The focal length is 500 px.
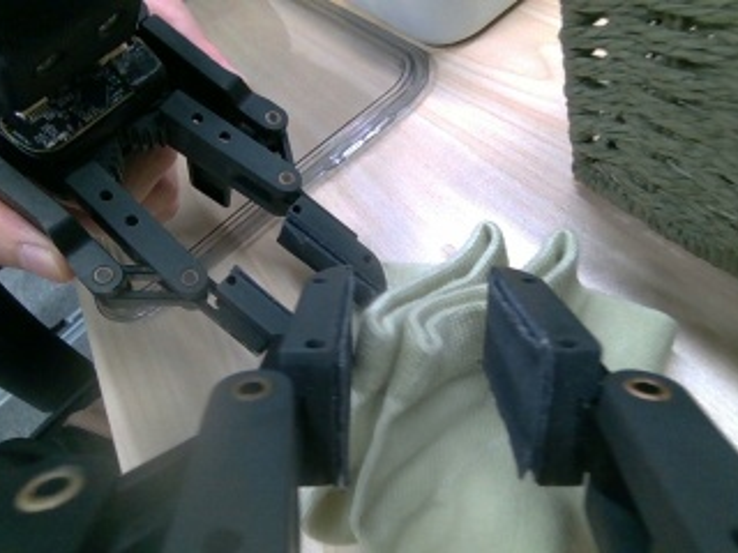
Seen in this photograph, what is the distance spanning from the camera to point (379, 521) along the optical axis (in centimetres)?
10.3

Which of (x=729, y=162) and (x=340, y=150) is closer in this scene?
(x=729, y=162)

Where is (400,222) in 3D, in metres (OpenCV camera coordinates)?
(0.013, -0.022, 0.202)

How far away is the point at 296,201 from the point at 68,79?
0.073 m

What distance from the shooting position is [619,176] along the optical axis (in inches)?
6.12

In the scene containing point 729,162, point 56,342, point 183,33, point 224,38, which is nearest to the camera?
point 729,162

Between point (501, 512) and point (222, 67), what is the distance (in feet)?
0.493

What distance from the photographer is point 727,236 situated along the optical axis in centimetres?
13.2

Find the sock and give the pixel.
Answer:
(432, 381)

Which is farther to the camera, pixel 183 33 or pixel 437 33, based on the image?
pixel 437 33

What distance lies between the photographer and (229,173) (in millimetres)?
163

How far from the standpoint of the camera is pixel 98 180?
14.2 cm

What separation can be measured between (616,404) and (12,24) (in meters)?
0.148

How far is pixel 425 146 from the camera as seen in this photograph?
21.8cm

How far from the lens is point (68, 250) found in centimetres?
13.5

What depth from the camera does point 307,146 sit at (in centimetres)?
24.9

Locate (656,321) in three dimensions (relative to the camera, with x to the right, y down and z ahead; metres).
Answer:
(0.077, 0.012, 0.132)

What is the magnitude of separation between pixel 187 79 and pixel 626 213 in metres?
0.151
